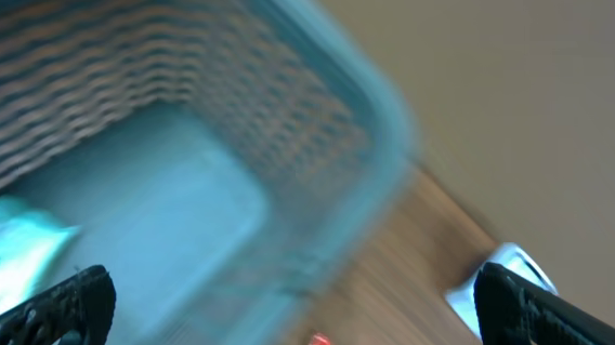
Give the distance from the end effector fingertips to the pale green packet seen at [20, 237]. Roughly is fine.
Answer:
383 millimetres
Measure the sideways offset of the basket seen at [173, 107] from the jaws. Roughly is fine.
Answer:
left by 172 millimetres
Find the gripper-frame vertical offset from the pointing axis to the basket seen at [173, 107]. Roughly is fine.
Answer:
down by 76 millimetres
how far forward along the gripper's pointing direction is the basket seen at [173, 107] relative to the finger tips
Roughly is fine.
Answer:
401 millimetres
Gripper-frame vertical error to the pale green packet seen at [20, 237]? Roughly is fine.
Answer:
down by 153 millimetres
